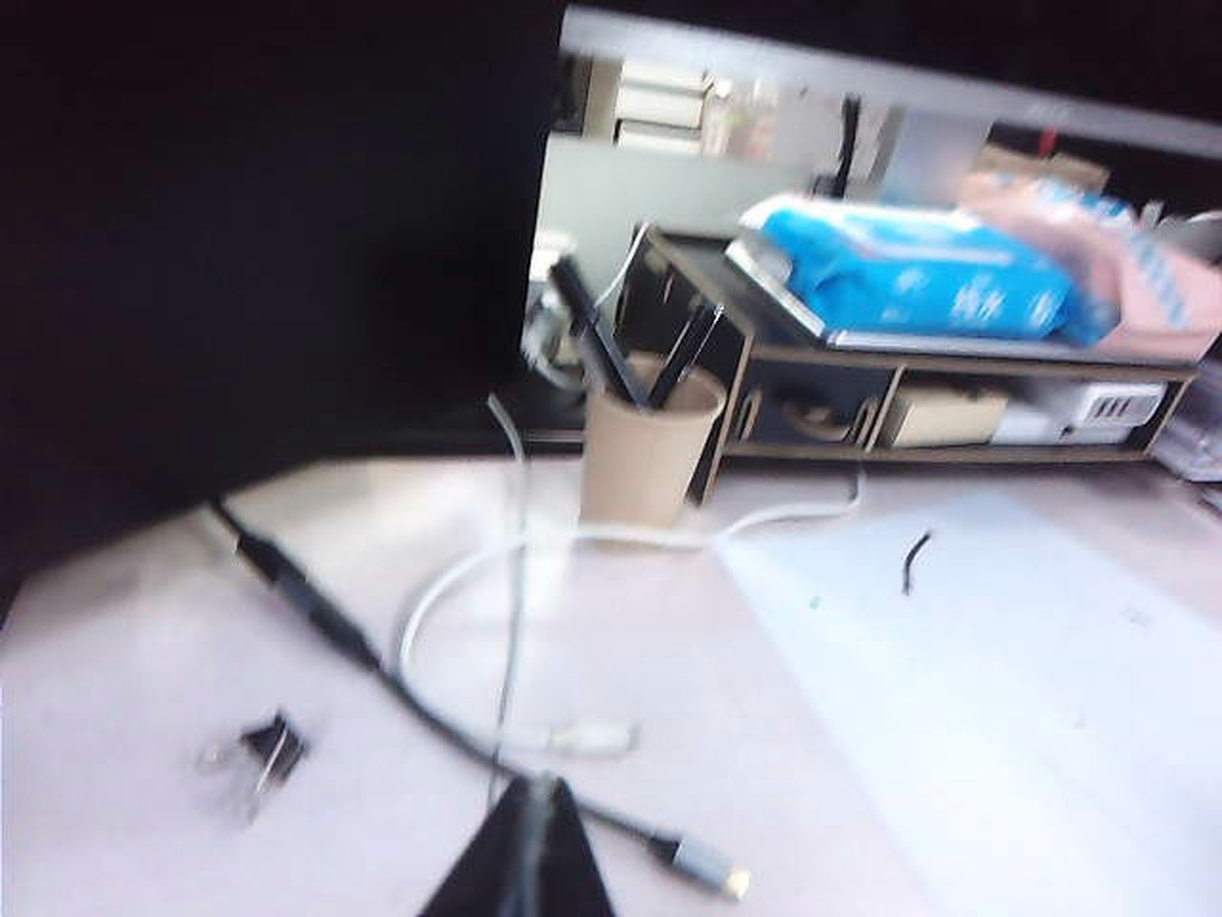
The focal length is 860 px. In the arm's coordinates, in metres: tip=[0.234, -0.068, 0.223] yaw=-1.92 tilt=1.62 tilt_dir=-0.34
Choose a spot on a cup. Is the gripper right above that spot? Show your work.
Cup: pixel (646, 461)
Spot straight below the gripper: below the image
Offset right in the image ≈ 0.036 m
Offset up in the image ≈ 0.333 m
Image right, in the arm's axes = (cos(yaw), sin(yaw)) = (cos(-1.92), sin(-1.92)) = (-0.342, -0.940)
Image up, in the arm's axes = (-sin(yaw), cos(yaw)) = (0.940, -0.342)
Move = offset right × image right + offset up × image up = 0.036 × (-0.342, -0.940) + 0.333 × (0.940, -0.342) = (0.301, -0.148) m
New position = tip + move = (0.234, -0.068) + (0.301, -0.148) = (0.535, -0.216) m
Length of the move = √(0.301² + (-0.148)²) = 0.335 m
Lined up (within 0.02 m)? 0.335 ≥ 0.02, so no
